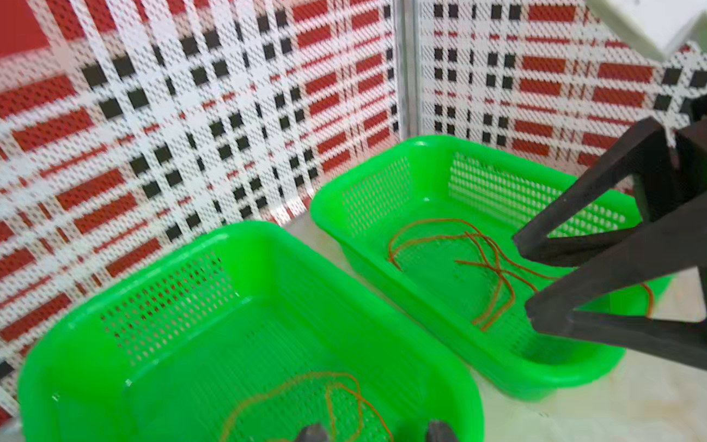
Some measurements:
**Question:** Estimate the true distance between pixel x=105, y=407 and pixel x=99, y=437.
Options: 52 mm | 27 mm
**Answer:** 52 mm

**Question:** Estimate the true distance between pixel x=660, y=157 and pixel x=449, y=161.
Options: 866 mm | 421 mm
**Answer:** 421 mm

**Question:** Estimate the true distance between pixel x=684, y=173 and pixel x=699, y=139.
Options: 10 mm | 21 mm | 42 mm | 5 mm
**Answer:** 21 mm

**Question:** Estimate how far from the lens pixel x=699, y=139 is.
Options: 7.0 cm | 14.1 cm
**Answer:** 14.1 cm

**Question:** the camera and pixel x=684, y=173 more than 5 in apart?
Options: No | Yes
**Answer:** Yes

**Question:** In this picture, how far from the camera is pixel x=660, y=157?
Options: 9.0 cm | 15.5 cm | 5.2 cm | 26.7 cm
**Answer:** 15.5 cm

